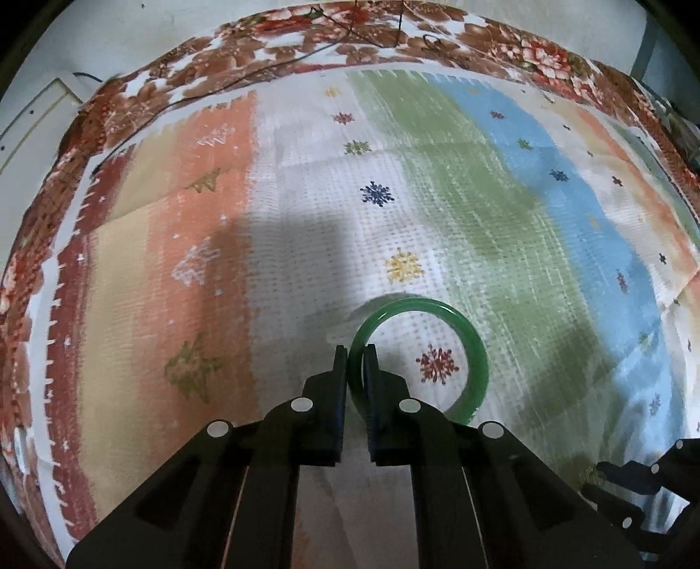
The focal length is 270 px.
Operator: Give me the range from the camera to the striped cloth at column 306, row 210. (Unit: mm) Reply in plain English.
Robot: In camera coordinates, the striped cloth at column 306, row 210 has a depth of 170 millimetres.
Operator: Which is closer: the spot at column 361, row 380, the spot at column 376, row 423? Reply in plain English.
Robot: Of the spot at column 361, row 380 and the spot at column 376, row 423, the shallower in depth is the spot at column 376, row 423.
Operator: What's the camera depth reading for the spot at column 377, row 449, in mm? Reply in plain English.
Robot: From the viewpoint of this photo, the spot at column 377, row 449 is 64 millimetres away.
